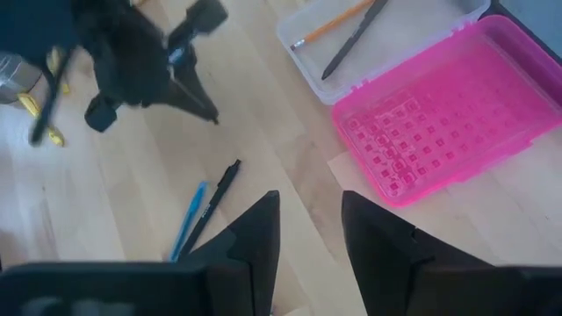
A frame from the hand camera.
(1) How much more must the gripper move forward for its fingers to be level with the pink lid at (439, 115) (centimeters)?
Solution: 22.0
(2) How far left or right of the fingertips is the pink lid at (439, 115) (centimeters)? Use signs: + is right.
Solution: 16.9
